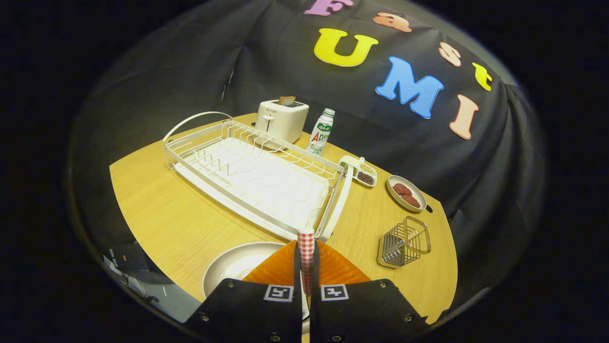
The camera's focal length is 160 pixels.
greater camera distance (the plate located at (231, 267), the empty dish rack located at (256, 177)):
empty dish rack
depth to point (364, 91) (cm):
67.6
proximity winner point (374, 275) vs point (226, 255):
point (226, 255)
spatial distance the plate located at (231, 267) to the empty dish rack located at (256, 177) (cm):
24.0
distance from camera to point (234, 178) (cm):
34.9
